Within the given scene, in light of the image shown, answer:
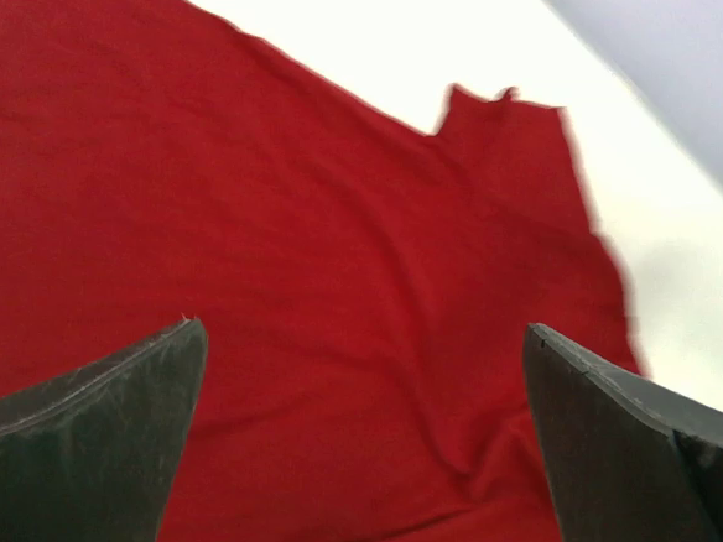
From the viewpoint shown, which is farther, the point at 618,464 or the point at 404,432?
the point at 404,432

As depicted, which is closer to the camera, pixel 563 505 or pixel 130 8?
pixel 563 505

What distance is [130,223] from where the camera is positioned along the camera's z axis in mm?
364

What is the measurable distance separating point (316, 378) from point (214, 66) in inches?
10.74

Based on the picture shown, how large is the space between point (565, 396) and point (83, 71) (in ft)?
1.373

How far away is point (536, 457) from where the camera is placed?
0.375m

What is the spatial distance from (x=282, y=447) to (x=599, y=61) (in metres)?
0.652

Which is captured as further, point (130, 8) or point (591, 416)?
point (130, 8)

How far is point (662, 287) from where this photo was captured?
55.7cm

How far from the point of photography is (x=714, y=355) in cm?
54.3

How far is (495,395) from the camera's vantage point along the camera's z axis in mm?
417

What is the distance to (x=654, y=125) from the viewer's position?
2.259ft

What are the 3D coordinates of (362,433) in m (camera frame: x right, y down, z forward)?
(0.001, 0.111, 0.364)

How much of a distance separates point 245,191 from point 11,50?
18.8 cm

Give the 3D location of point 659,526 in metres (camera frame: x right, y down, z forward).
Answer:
(0.042, 0.036, 0.073)

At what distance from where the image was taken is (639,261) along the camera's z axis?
1.833ft

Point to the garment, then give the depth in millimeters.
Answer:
(232,243), 387 millimeters

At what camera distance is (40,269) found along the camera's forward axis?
0.329 meters
